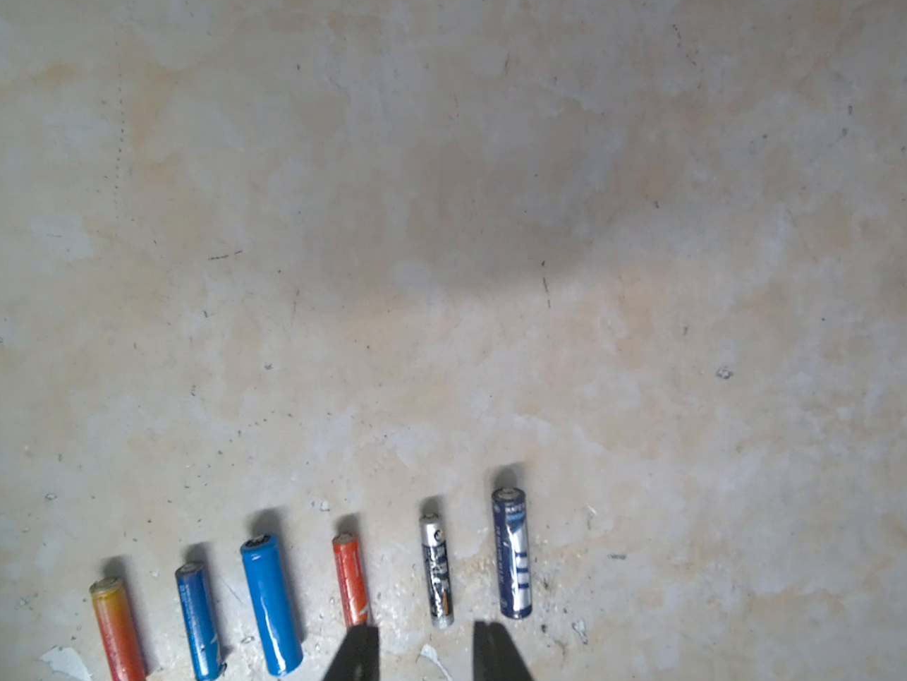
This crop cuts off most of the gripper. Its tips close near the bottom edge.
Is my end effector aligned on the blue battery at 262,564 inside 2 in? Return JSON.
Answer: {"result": false}
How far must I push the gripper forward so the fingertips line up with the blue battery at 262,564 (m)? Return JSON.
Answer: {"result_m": 0.067}
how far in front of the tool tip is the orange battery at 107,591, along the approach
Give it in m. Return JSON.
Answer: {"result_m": 0.061}
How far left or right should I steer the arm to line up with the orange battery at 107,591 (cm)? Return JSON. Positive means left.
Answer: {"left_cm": 11.1}
